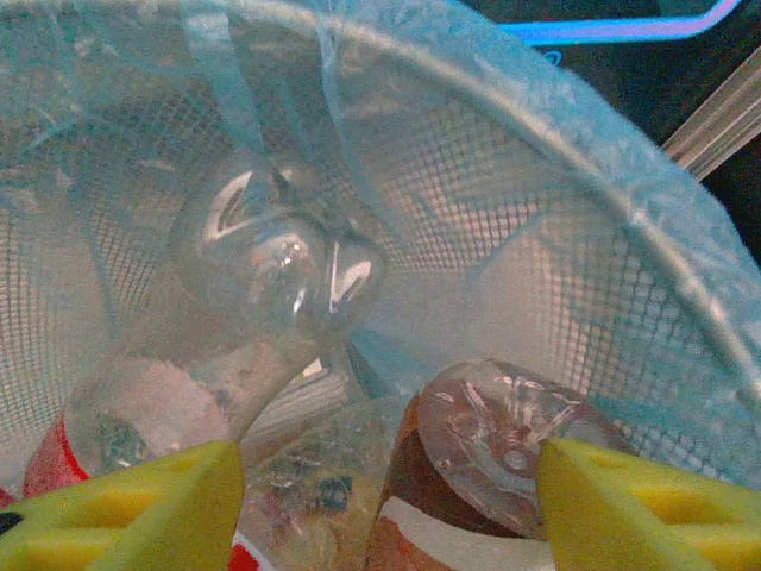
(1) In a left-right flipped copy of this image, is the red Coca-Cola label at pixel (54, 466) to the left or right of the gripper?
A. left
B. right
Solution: B
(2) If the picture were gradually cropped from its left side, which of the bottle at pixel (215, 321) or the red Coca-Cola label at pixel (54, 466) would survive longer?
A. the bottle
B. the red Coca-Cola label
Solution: A
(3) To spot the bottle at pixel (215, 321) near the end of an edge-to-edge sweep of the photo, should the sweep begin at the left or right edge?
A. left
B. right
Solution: B
